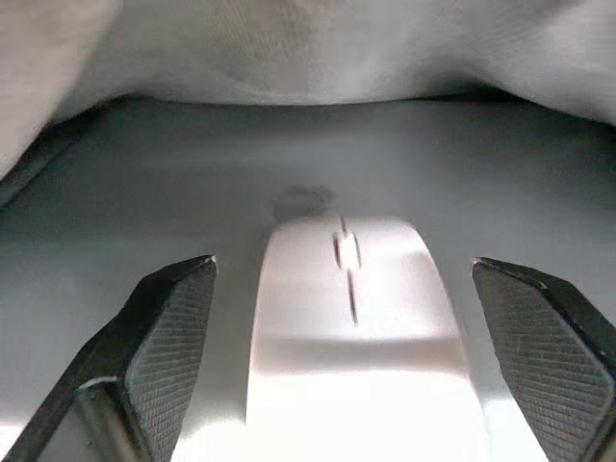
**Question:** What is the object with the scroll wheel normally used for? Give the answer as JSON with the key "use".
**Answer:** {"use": "moving a pointer, clicking and scrolling on a computer"}

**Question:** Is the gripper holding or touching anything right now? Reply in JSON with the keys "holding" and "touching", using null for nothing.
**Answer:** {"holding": null, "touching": null}

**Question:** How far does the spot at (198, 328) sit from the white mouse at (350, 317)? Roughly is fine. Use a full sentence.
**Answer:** The vector from the white mouse at (350, 317) to the spot at (198, 328) has a length of 4 cm.

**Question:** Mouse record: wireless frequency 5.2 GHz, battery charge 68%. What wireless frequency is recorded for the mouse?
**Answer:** The mouse's recorded wireless frequency is 5.2 GHz.

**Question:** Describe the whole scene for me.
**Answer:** A pale computer mouse with a scroll wheel sits on a smooth grey surface, between two open gripper fingers with dark, ridged pads. Light grey, wrinkled fabric runs along the top of the view. The lower part of the picture is very bright.

